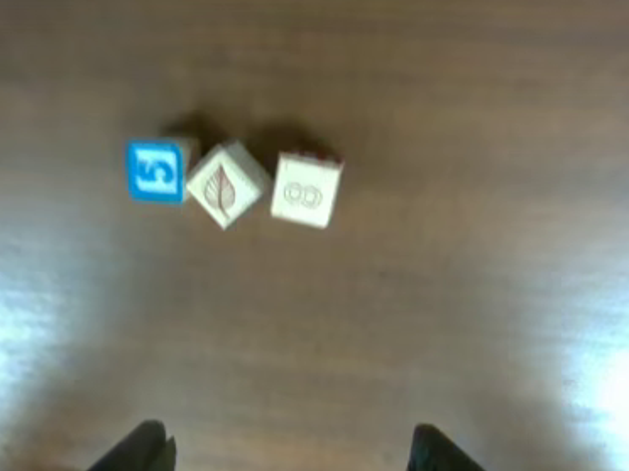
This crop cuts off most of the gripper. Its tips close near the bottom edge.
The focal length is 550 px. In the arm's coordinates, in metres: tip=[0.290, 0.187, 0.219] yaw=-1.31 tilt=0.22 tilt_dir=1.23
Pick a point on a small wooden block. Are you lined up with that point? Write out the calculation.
Small wooden block: at (229, 183)
Where the gripper would land: (364, 191)
Error right in the picture ≈ -0.070 m
Error up in the picture ≈ 0.007 m
Picture right, in the arm's axes = (cos(yaw), sin(yaw)) = (cos(-1.31), sin(-1.31)) = (0.258, -0.966)
Picture up, in the arm's axes = (-sin(yaw), cos(yaw)) = (0.966, 0.258)
Move = error right * picture right + error up * picture up = -0.070 * (0.258, -0.966) + 0.007 * (0.966, 0.258) = (-0.011, 0.069) m
New position = tip + move = (0.290, 0.187) + (-0.011, 0.069) = (0.279, 0.256) m
Distance to move = sqrt((-0.011)^2 + 0.069^2) = 0.070 m
Lined up (within 0.02 m)? 0.070 >= 0.02, so no
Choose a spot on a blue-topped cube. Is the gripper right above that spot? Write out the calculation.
Blue-topped cube: at (158, 157)
Where the gripper would land: (364, 191)
Error right in the picture ≈ -0.111 m
Error up in the picture ≈ 0.019 m
Picture right, in the arm's axes = (cos(yaw), sin(yaw)) = (cos(-1.31), sin(-1.31)) = (0.258, -0.966)
Picture up, in the arm's axes = (-sin(yaw), cos(yaw)) = (0.966, 0.258)
Move = error right * picture right + error up * picture up = -0.111 * (0.258, -0.966) + 0.019 * (0.966, 0.258) = (-0.010, 0.112) m
New position = tip + move = (0.290, 0.187) + (-0.010, 0.112) = (0.280, 0.299) m
Distance to move = sqrt((-0.010)^2 + 0.112^2) = 0.112 m
Lined up (within 0.02 m)? 0.112 >= 0.02, so no
